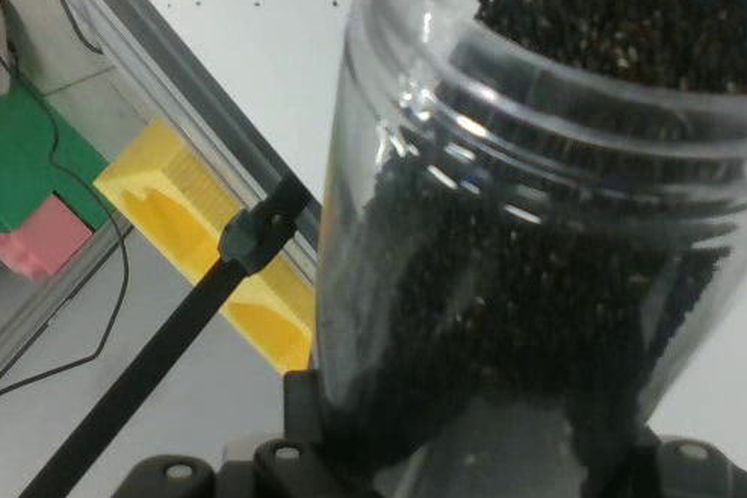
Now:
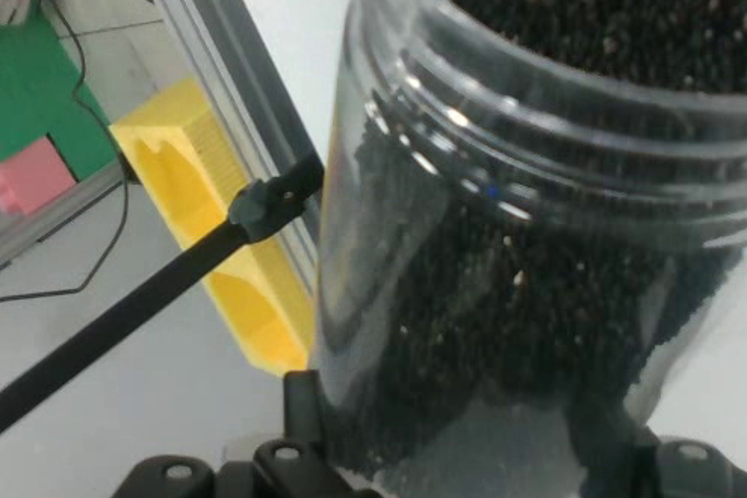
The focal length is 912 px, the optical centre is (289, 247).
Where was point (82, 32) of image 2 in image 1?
[64, 85]
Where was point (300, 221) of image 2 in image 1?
[300, 238]
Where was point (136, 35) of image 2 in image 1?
[110, 79]
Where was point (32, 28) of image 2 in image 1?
[16, 91]
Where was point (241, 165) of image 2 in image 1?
[229, 194]
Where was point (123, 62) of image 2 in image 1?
[110, 105]
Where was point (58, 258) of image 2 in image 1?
[91, 310]
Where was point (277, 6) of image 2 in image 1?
[213, 37]
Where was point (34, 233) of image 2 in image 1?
[63, 292]
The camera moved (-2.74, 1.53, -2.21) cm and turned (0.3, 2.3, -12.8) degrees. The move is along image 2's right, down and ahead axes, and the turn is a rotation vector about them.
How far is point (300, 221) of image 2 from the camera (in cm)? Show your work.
Match in image 1: (300, 238)
Lens distortion: small
Without the rotation = (300, 238) rotated by (-0.3, -2.3, 12.8) degrees = (265, 241)
Parallax in x = 265 - 300 = -35 px
Pixels from centre = 265 - 289 = -24 px
Depth = (focal length × move right - pixels from centre × move ahead) / parallax = (912 × (-2.74) - (-24) × (-2.21)) / (-35) = (-2498.88 - 53.04) / (-35) = -2551.92 / (-35) = 72.9 cm
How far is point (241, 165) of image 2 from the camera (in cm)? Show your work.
Match in image 1: (229, 194)
Lens distortion: small
Without the rotation = (229, 194) rotated by (-0.3, -2.3, 12.8) degrees = (205, 183)
Parallax in x = 205 - 241 = -36 px
Pixels from centre = 205 - 289 = -84 px
Depth = (focal length × move right - pixels from centre × move ahead) / parallax = (912 × (-2.74) - (-84) × (-2.21)) / (-36) = (-2498.88 - 185.64) / (-36) = -2684.52 / (-36) = 74.6 cm
